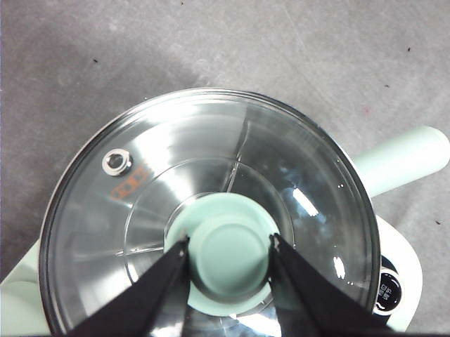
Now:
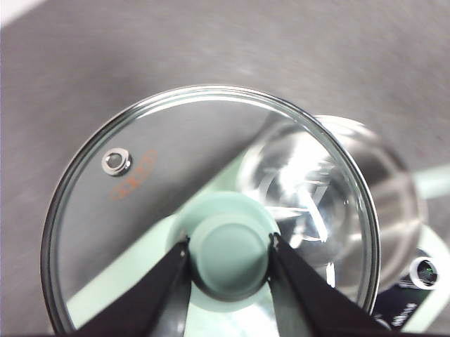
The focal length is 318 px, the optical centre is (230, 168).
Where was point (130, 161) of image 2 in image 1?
moved
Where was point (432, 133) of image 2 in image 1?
[374, 80]
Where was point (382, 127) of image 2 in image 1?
[310, 82]
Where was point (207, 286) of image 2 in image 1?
moved
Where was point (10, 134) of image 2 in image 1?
out of view
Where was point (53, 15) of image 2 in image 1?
out of view
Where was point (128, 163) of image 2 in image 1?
moved
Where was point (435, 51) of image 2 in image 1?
out of view
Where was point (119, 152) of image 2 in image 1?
moved
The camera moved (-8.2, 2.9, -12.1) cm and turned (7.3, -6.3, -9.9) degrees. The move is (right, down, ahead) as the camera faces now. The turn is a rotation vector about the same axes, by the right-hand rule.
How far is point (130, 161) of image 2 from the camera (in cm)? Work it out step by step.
In image 1: it moved, so can't triangulate
Depth by eye ~ 16.3 cm
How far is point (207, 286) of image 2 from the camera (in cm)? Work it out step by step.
In image 1: it moved, so can't triangulate
Depth by eye ~ 10.4 cm
